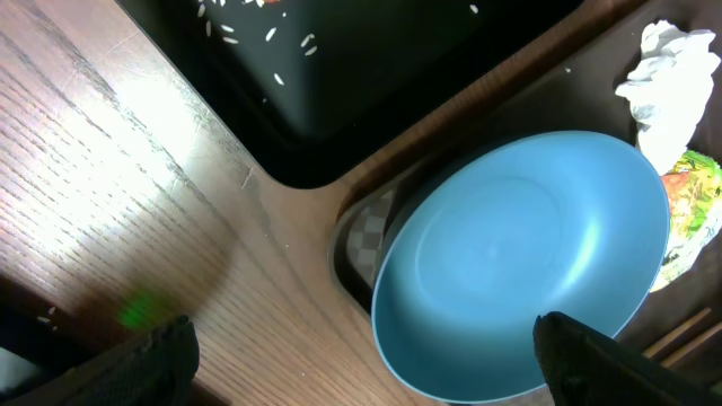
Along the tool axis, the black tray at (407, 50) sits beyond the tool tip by 15cm.
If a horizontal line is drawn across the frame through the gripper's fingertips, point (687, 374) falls below it.
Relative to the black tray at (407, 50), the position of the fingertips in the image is lower.
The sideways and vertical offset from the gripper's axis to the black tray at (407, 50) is 3cm right and 6cm up.
